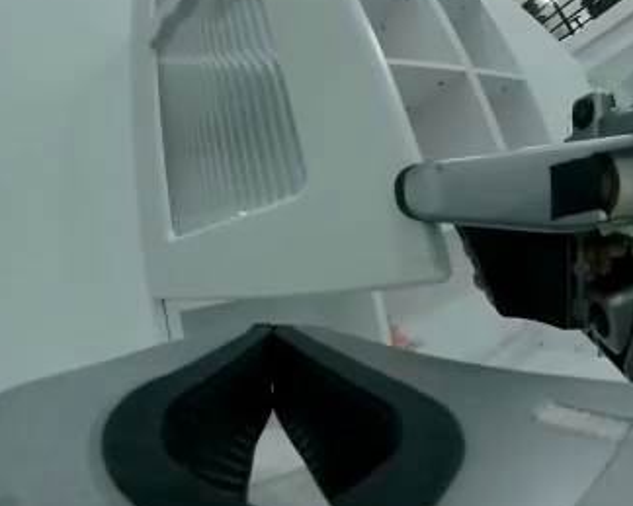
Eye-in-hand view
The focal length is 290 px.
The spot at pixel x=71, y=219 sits 458 mm from the camera.
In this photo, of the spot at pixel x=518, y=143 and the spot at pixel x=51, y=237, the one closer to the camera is the spot at pixel x=51, y=237.
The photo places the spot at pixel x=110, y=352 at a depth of 488 mm.
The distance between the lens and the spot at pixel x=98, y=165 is 479 mm.
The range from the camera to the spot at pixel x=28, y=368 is 417 mm.
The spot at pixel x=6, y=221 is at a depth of 400 mm.
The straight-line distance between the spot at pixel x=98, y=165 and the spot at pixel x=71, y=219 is 127 mm.
